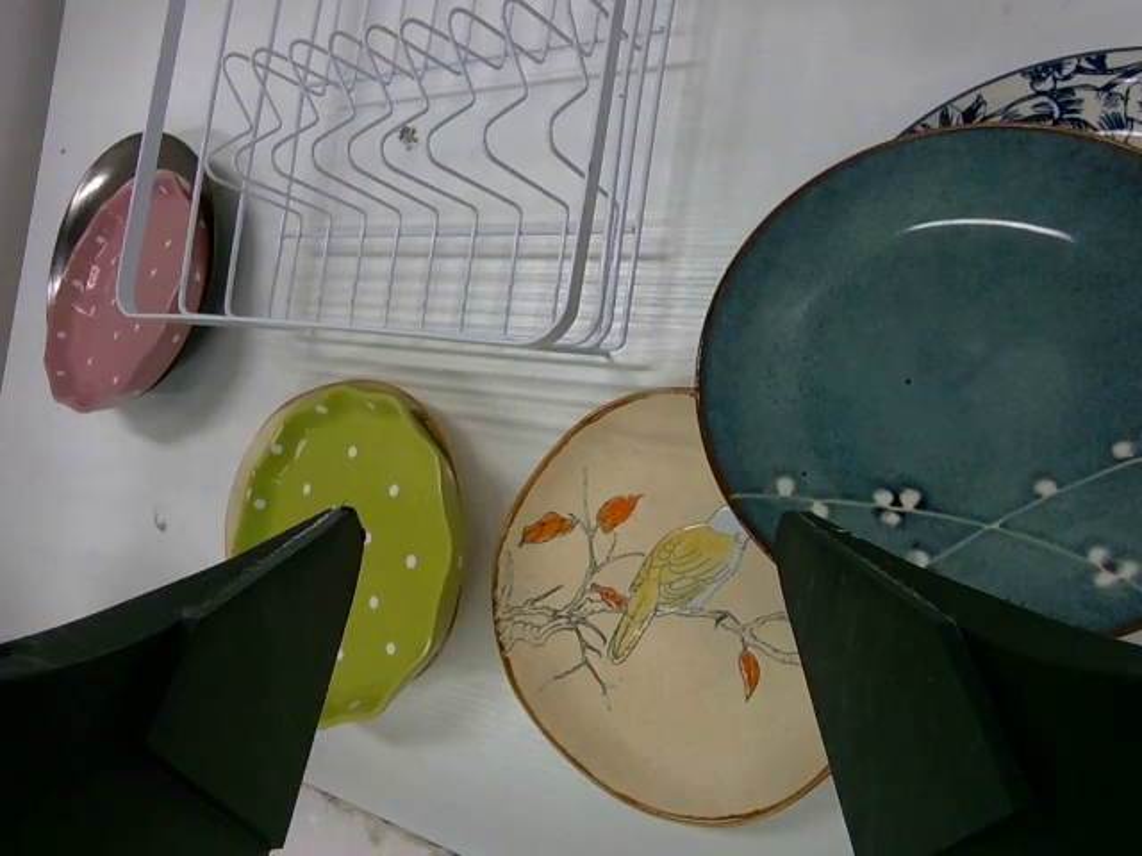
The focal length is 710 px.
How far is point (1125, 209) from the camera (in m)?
0.268
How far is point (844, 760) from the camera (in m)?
0.112
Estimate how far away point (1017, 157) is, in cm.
28.2
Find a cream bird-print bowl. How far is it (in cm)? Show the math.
Pixel: (648, 650)
Edges: (558, 443), (733, 822)
Apparent span = sqrt((733 - 558)^2 + (822 - 443)^2) = 417 px
True span ≈ 19.5 cm
Distance from the camera = focal length * true span / apparent span = 710 * 19.5 / 417 = 33.2 cm
